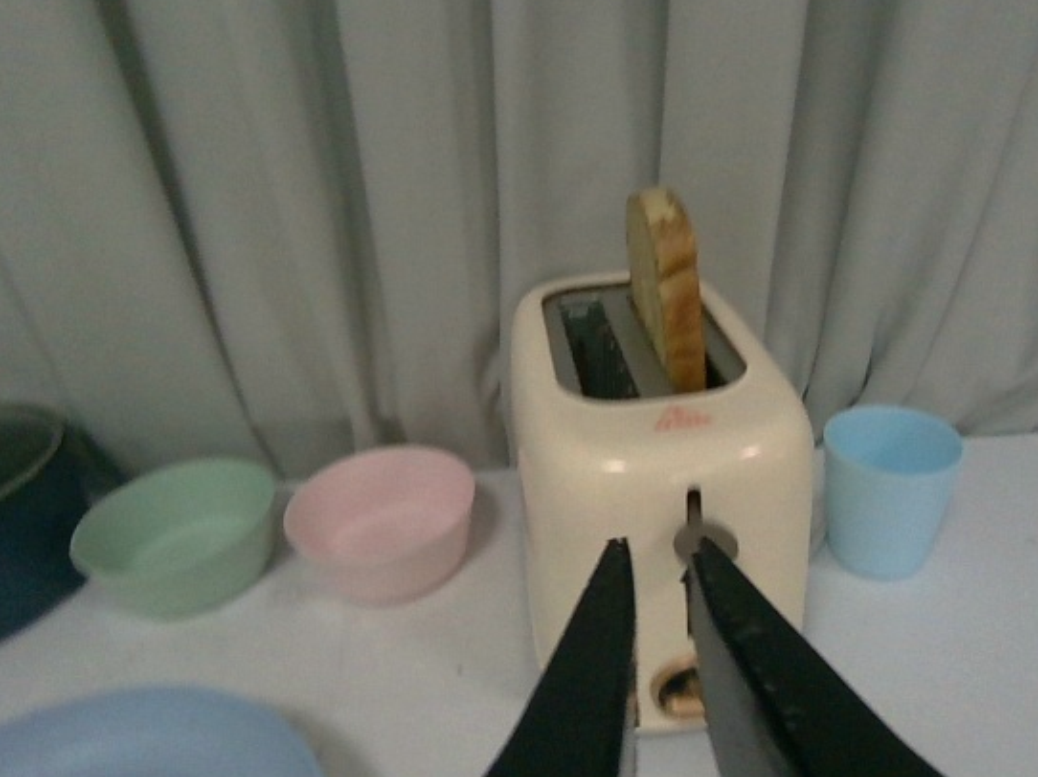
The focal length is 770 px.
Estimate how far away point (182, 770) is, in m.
0.357
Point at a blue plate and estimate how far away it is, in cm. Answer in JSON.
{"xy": [127, 764], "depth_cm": 36.2}
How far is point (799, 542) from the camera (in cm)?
33.6
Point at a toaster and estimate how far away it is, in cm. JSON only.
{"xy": [661, 469], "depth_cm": 29.9}
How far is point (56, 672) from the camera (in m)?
0.433
